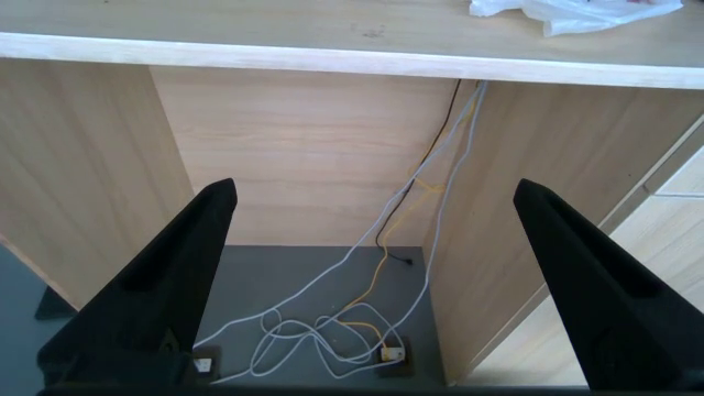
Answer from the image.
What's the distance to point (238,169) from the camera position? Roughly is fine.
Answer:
0.99 m
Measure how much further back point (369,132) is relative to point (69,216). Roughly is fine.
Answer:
0.37 m
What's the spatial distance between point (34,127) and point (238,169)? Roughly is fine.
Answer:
0.52 m
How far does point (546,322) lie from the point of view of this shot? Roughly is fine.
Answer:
0.65 m
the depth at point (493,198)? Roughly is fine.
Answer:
0.77 m
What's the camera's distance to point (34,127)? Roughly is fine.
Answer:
0.48 m
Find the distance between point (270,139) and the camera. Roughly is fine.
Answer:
0.92 m
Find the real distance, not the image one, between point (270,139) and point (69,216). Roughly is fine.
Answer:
0.47 m
